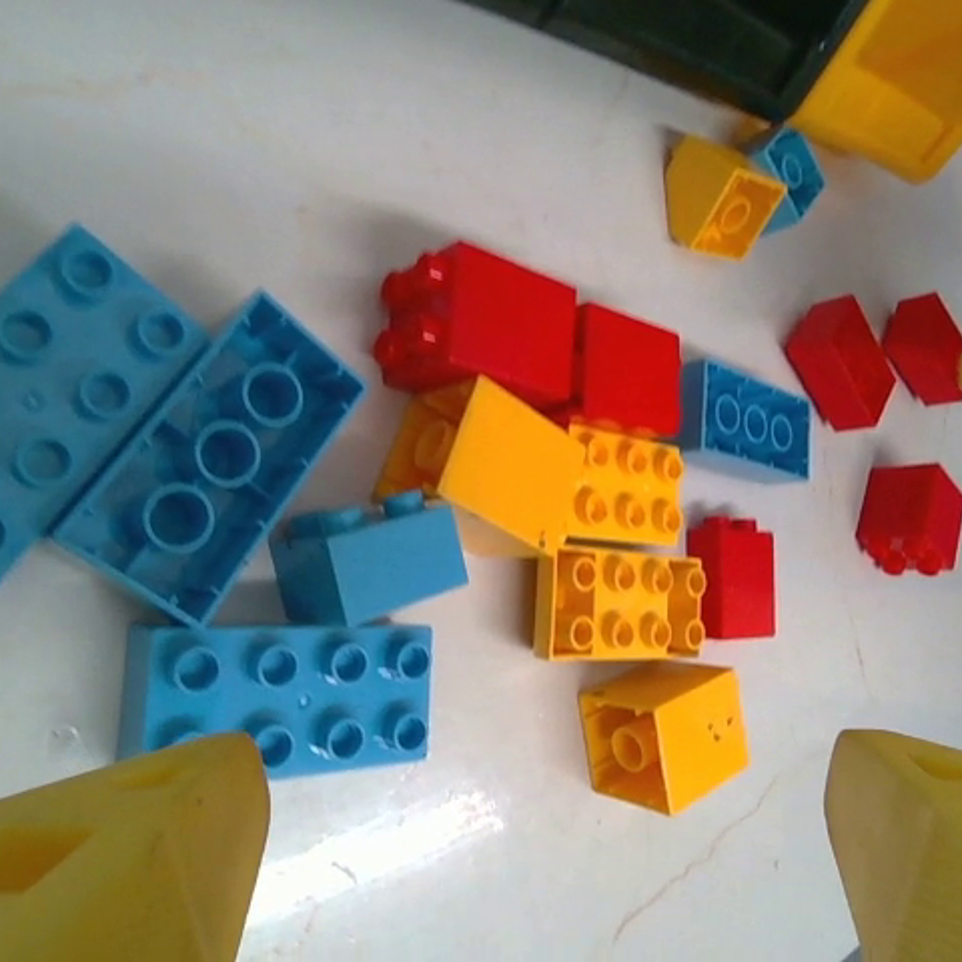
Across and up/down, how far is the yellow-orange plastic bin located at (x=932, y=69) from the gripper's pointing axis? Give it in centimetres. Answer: 17.9 right, 8.7 up
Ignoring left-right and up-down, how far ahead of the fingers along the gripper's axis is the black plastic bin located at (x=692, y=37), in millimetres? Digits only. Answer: 220
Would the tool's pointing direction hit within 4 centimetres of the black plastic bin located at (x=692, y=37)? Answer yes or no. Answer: No.
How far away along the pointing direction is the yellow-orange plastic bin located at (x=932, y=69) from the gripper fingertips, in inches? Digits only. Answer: 13.2
